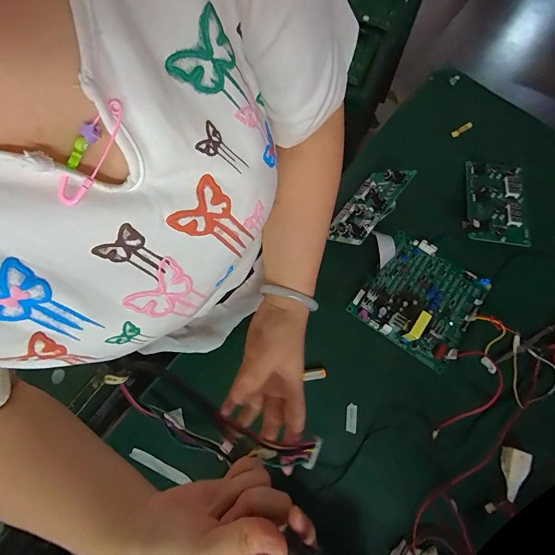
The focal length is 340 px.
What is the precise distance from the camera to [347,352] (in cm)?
57.8

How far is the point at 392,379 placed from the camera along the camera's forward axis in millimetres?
547

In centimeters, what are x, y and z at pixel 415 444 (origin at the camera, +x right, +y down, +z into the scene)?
(21.2, 25.6, 51.6)

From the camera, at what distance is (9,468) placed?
0.912 ft

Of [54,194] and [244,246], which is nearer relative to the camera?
[54,194]

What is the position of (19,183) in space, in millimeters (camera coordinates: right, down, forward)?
(-125, -46, 162)

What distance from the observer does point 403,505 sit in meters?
0.489

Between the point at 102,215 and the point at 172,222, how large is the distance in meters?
0.040

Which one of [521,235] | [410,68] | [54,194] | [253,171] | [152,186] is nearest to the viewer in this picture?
[54,194]

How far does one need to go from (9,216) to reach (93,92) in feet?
0.242

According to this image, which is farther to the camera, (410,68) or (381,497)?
(410,68)

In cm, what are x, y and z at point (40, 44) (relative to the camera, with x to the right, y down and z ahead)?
(-10.0, -9.9, 14.2)

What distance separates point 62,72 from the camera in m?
0.151

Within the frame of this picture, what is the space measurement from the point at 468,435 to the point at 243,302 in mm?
394

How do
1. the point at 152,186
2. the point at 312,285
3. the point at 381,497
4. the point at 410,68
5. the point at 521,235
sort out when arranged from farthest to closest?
the point at 410,68
the point at 521,235
the point at 381,497
the point at 312,285
the point at 152,186

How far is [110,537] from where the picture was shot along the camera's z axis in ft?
0.807

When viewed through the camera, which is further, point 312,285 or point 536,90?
point 536,90

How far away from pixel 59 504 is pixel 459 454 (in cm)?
51.1

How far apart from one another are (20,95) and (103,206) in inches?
2.32

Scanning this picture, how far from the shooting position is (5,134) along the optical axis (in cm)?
15.5

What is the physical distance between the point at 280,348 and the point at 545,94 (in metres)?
1.997

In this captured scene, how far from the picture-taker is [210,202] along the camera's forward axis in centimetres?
22.1

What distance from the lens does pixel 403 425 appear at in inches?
20.77
